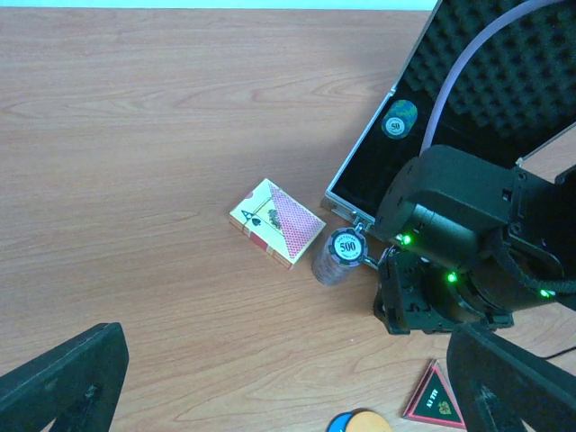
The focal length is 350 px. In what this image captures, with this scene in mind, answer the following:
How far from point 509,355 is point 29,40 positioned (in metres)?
0.64

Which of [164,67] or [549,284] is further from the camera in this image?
[164,67]

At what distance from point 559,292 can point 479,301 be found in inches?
2.00

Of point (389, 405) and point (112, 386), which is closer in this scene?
point (112, 386)

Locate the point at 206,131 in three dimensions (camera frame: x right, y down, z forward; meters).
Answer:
(-0.102, -0.113, 0.459)

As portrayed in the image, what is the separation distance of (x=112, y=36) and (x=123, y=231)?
0.32 meters

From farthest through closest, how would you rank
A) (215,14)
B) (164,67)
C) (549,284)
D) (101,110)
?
1. (215,14)
2. (164,67)
3. (101,110)
4. (549,284)

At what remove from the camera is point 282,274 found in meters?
0.39

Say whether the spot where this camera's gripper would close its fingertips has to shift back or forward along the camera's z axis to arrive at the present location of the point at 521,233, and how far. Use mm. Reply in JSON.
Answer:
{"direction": "forward", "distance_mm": 84}

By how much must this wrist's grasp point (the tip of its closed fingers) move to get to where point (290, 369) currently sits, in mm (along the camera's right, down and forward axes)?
(5, 114, 250)

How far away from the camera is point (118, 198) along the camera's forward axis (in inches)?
15.69

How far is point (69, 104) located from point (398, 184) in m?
0.43

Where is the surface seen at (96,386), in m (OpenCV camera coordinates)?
(-0.044, 0.040, 0.082)

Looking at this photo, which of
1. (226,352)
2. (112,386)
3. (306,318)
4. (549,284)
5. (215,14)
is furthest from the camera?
(215,14)

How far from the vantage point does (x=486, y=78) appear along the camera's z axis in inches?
16.01

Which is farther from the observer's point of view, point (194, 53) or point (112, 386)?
point (194, 53)

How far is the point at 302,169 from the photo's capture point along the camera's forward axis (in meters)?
0.46

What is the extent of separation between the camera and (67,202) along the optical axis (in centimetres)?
38.8

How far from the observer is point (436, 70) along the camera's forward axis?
0.43 metres

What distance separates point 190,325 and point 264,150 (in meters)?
0.23

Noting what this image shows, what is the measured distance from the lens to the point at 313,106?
50.8cm

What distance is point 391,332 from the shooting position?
0.997 ft

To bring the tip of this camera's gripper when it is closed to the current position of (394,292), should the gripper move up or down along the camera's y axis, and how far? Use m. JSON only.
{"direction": "down", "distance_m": 0.026}

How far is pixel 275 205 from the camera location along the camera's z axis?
0.40 m

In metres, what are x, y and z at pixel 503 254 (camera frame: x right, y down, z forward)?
(0.114, 0.019, 0.182)

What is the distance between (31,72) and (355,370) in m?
0.55

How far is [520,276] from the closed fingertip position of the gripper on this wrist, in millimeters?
148
